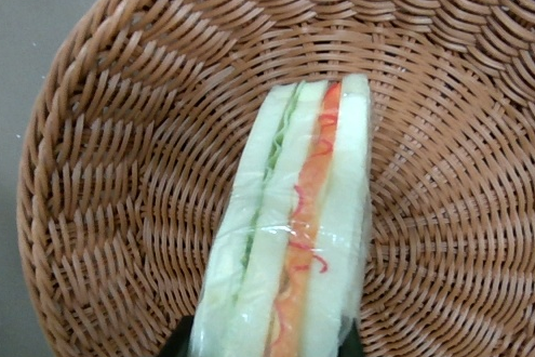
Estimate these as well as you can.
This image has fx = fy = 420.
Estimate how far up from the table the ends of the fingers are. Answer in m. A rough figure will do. about 0.08m
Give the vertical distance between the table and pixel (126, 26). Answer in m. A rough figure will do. about 0.05m
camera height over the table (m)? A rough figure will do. about 0.22m
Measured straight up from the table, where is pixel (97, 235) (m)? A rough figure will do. about 0.03m
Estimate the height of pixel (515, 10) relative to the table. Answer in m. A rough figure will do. about 0.04m
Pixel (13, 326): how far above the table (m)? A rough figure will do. about 0.00m
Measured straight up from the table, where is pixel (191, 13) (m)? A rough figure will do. about 0.04m
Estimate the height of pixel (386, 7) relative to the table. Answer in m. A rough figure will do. about 0.02m
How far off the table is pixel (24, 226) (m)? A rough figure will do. about 0.05m
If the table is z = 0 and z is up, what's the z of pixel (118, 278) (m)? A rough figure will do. about 0.02m
